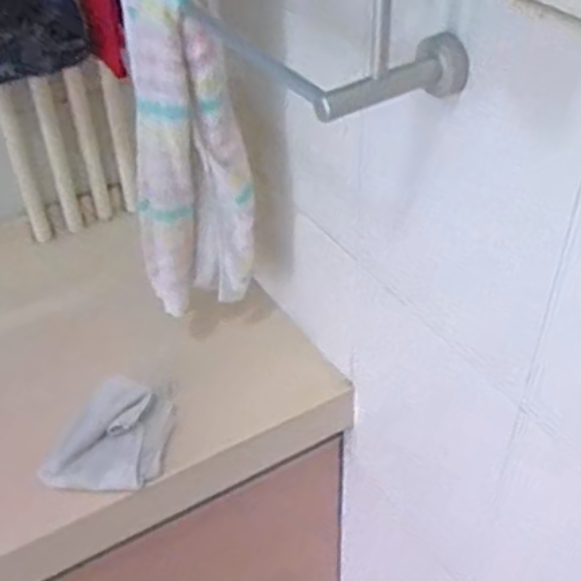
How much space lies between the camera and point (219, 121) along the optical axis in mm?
817

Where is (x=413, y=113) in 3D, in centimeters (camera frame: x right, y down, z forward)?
(10.1, -14.4, 64.0)

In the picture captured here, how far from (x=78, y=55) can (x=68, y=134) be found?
0.532ft

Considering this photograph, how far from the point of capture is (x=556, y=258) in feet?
1.868

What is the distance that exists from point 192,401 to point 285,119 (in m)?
0.418

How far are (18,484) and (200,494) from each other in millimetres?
212

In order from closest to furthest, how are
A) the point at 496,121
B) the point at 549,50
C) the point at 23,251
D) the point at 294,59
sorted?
the point at 549,50 → the point at 496,121 → the point at 294,59 → the point at 23,251

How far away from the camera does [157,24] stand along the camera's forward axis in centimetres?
75.1

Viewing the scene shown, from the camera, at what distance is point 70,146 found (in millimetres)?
1195

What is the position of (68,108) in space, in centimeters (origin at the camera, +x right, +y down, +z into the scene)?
(-32.9, -26.6, 114.7)

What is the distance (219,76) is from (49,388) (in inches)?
17.20

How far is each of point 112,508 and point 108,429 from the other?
0.093 m

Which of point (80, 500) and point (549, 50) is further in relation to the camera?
point (80, 500)

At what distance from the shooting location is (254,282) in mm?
1093

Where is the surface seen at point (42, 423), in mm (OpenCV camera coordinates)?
(-298, 161, 909)

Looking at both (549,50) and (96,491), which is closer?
(549,50)

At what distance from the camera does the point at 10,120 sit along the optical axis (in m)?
1.095

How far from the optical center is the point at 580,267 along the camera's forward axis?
0.559m

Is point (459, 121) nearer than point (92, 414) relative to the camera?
Yes

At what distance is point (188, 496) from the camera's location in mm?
912

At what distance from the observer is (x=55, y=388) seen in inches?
37.08

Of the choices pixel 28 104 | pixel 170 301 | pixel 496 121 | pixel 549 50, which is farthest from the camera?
pixel 28 104

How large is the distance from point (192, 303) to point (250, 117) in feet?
0.901
